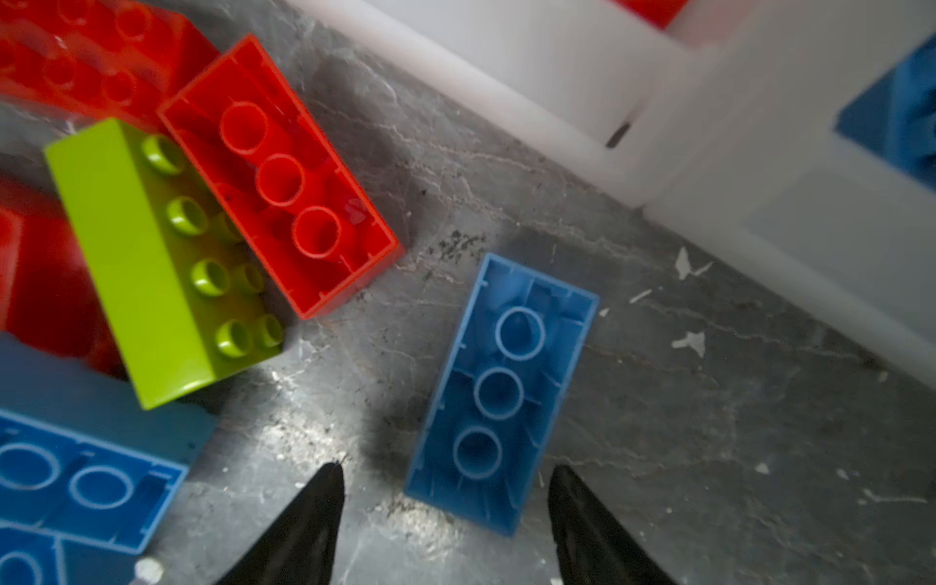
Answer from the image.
To reach the green brick at [157, 259], does the upside-down blue brick at [498, 390] need to go left or right, judging by the image? -> left
Along the image's horizontal axis, which side of the upside-down red brick at [278, 177] do the jaws fall on? -> right
The upside-down blue brick at [498, 390] doesn't move. Which direction in the frame, up or down, does the green brick at [157, 259] have to travel to reach it? -> down
If the robot picked up the upside-down red brick at [278, 177] and carried it over to the upside-down blue brick at [498, 390], would it move up or down in the image? -> down
